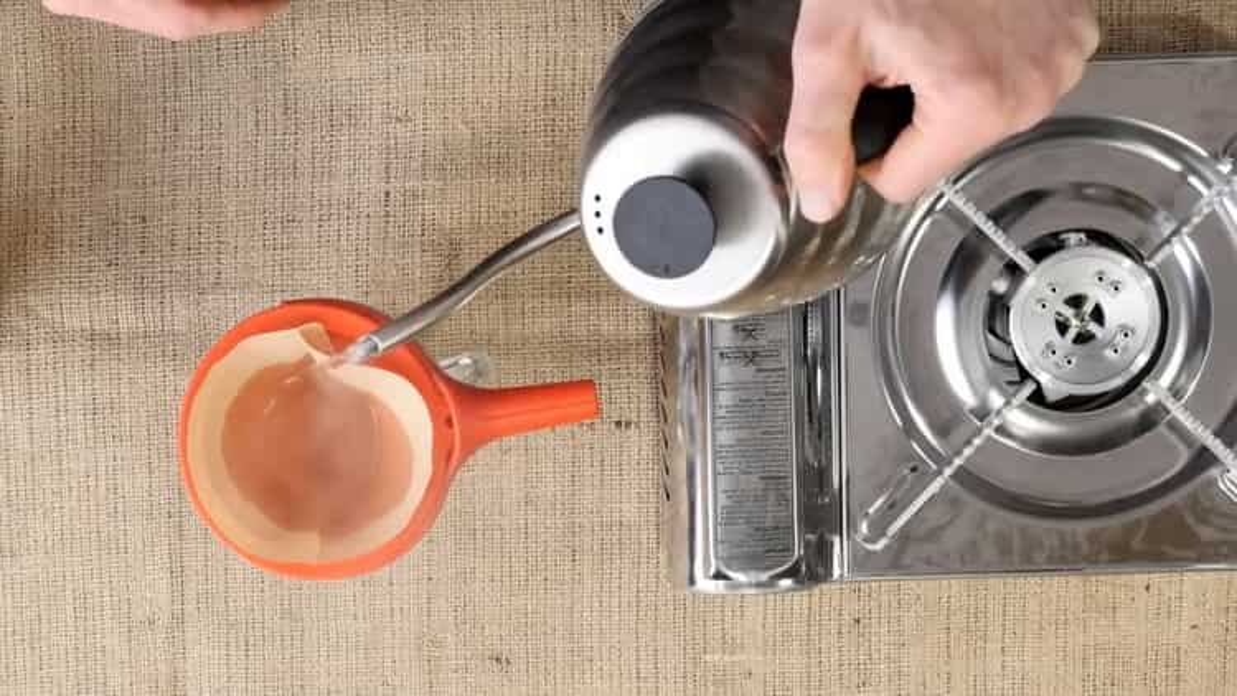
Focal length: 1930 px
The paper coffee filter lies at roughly 36.1 in from the camera.
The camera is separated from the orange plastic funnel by 36.9 in.
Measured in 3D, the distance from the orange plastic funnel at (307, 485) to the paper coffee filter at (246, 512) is 1.4 in.
